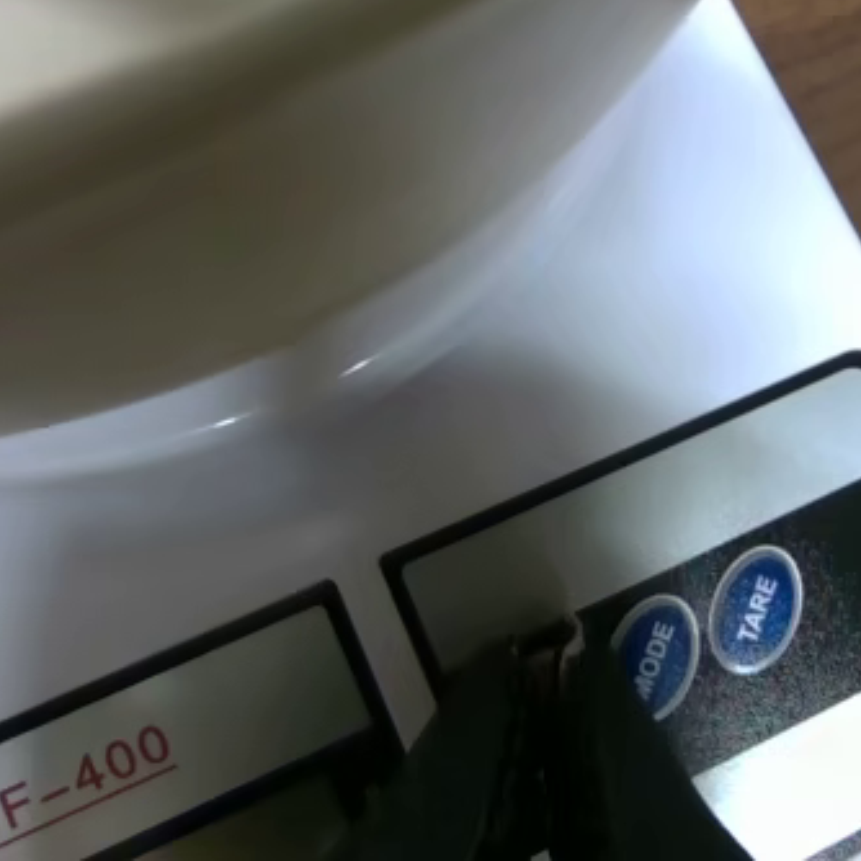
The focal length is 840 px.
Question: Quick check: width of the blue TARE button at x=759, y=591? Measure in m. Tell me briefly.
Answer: To fit around the blue TARE button at x=759, y=591, the fingers should spread 0.01 m.

